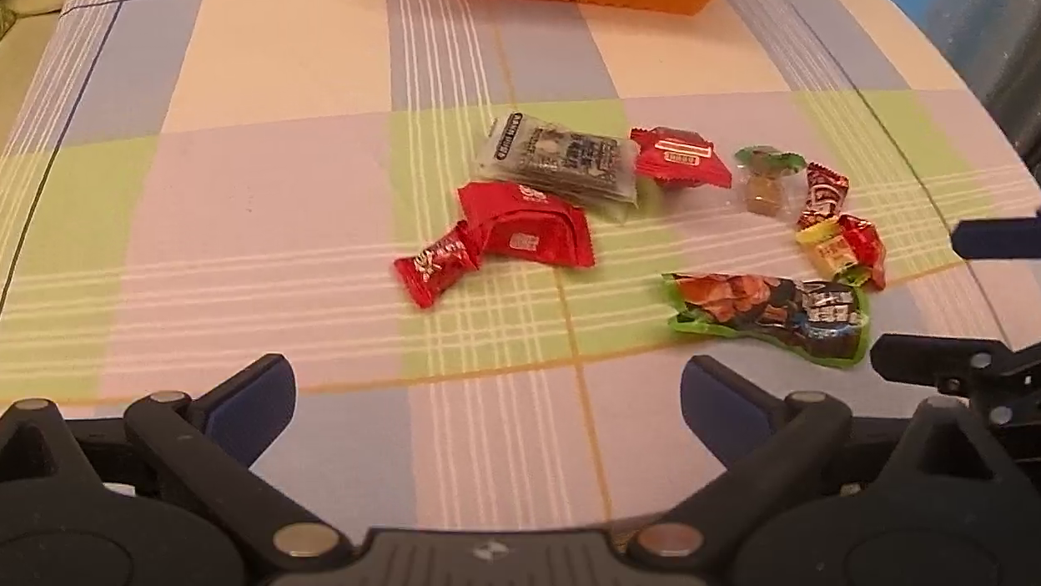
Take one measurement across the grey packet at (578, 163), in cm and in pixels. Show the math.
Real span: about 8.3 cm
Opposite edges: (485, 141), (635, 177)
Span in pixels = sqrt((635 - 485)^2 + (177 - 141)^2) = 154 px
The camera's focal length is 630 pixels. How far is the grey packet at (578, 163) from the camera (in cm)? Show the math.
Depth = focal length * real span / span in pixels = 630 * 8.3 / 154 = 34.0 cm
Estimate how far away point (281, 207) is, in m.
0.318
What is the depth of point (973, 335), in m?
0.295
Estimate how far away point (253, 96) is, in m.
0.371
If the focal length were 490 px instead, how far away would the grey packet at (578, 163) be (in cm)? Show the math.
Depth = focal length * real span / span in pixels = 490 * 8.3 / 154 = 26.4 cm
